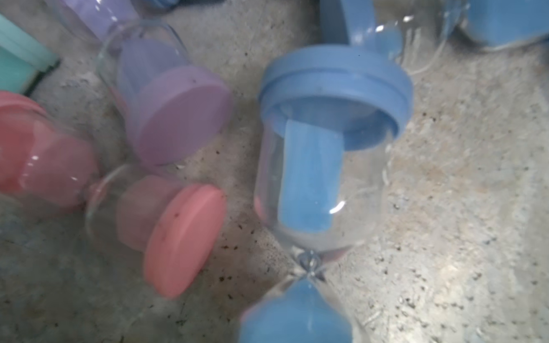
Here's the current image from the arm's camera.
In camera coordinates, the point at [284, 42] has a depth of 14.7 centimeters.
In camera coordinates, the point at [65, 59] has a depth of 15.6 centimeters.
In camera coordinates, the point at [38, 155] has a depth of 11.5 centimeters.
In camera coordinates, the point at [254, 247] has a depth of 13.0 centimeters.
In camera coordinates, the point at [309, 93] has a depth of 8.0 centimeters.
